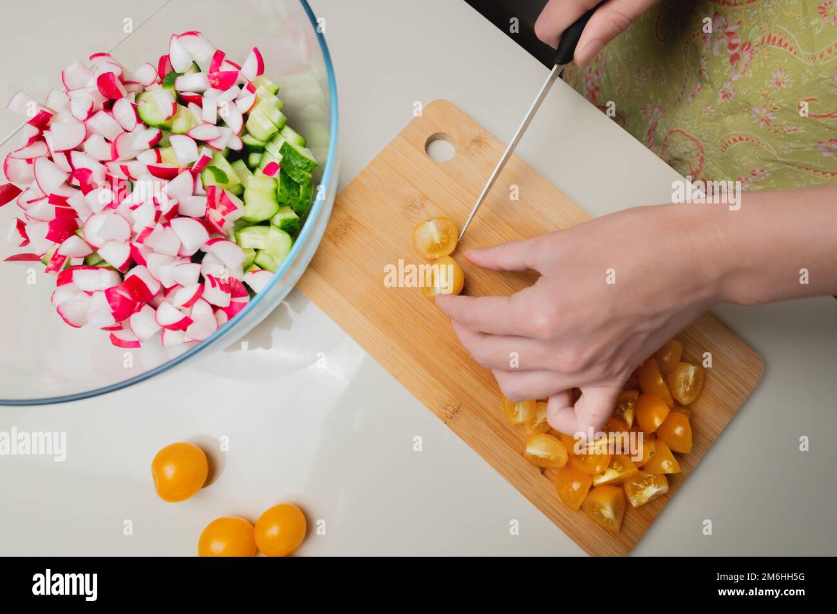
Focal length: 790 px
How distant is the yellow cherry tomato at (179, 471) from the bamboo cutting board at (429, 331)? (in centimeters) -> 13.8cm
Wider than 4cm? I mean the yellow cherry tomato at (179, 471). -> no
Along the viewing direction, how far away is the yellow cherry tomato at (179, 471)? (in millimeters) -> 376mm
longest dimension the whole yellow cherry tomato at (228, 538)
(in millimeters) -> 27mm
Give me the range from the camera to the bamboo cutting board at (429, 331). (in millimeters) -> 397mm
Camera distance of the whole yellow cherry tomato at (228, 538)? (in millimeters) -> 376mm
